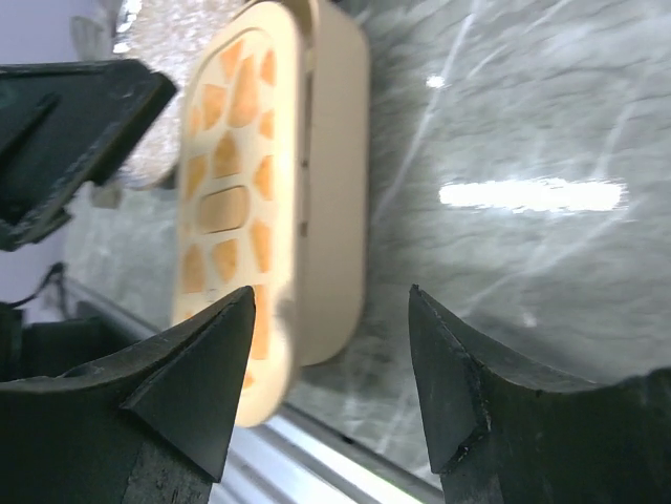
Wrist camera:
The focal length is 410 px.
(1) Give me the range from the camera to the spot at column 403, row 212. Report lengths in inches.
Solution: about 7.5 inches
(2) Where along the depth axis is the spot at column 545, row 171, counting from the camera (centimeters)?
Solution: about 14.8 centimeters
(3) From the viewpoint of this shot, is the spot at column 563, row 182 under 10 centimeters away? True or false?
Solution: false
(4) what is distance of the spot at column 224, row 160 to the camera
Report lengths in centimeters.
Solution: about 19.6 centimeters
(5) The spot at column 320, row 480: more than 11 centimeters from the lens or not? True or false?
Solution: true
